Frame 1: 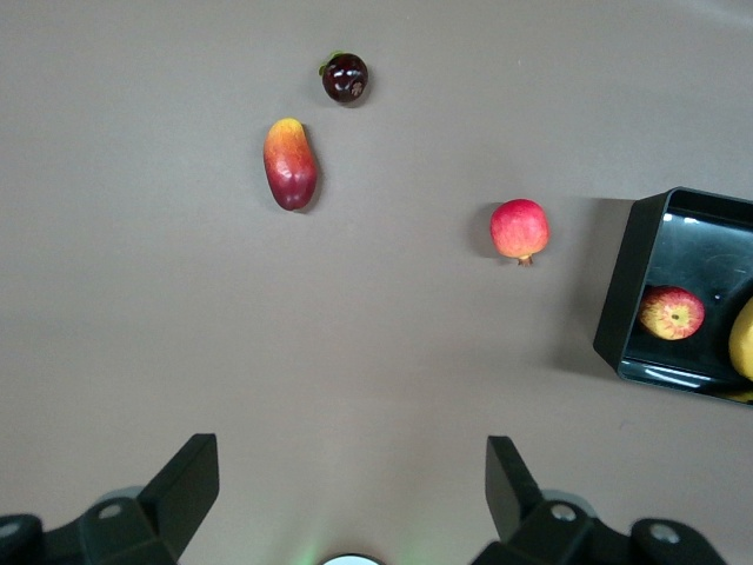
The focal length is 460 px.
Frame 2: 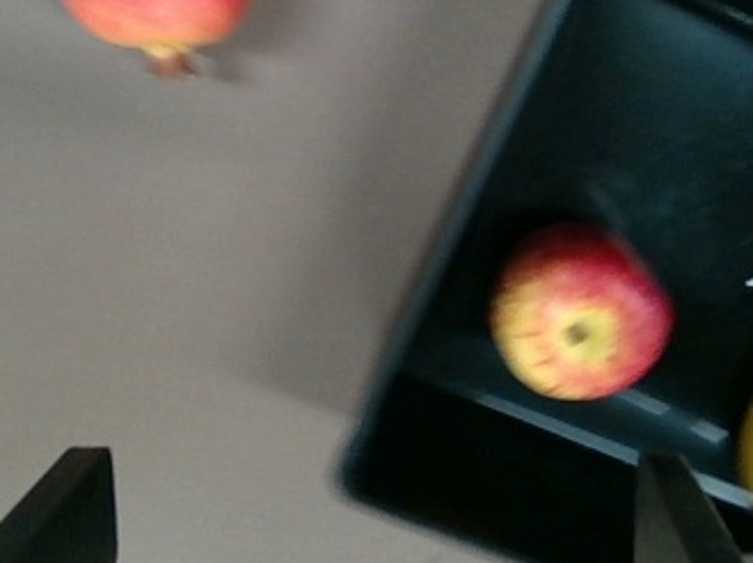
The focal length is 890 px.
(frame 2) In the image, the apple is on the right.
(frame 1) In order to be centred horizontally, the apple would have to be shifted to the left.
